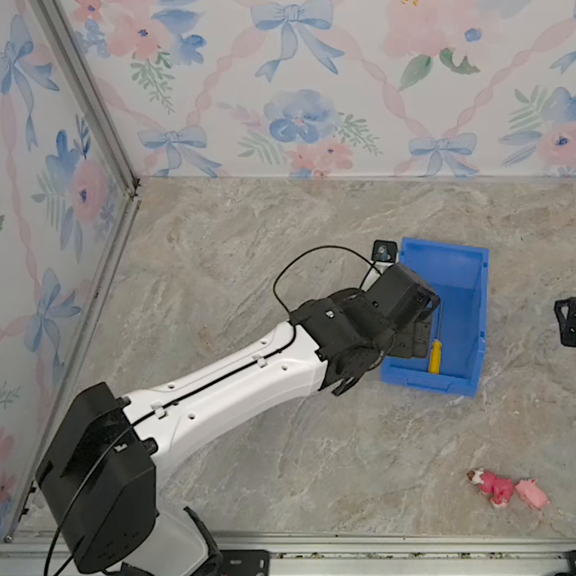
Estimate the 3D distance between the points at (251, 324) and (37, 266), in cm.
36.1
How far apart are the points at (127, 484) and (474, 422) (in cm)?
61.1
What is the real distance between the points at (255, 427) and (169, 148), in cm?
62.9
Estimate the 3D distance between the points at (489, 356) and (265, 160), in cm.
62.7
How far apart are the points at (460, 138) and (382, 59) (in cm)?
25.1
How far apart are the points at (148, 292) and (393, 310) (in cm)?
61.7
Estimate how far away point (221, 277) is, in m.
1.072
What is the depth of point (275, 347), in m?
0.530
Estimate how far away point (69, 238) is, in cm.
104.5
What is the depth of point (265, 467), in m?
0.856
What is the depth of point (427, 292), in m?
0.621
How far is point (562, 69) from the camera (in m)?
1.055
